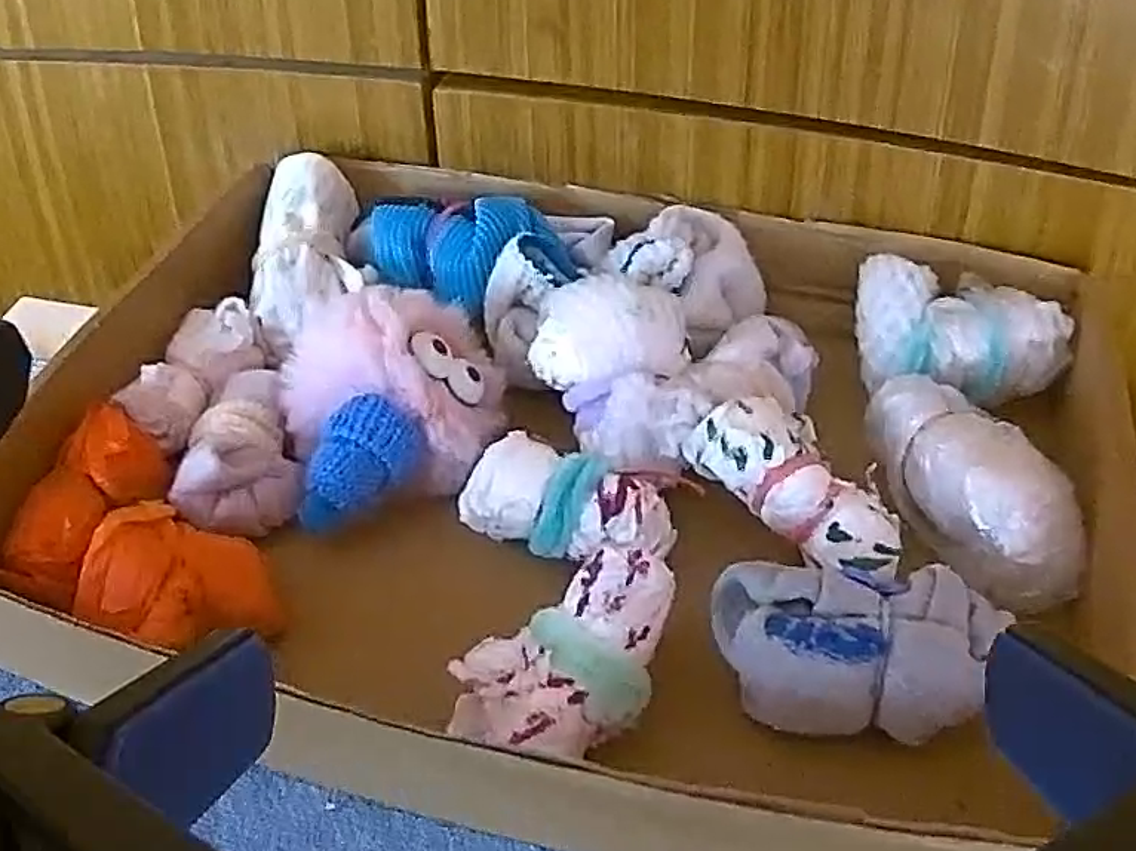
1. If a pan meant to centre the blue knitted roll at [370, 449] went the wrong way, which edge of the view would the blue knitted roll drift toward, left or right?
left
2. Which way does the cardboard box at [880, 825] travel if it's shoved outward, away from the photo's middle, left or right?
right
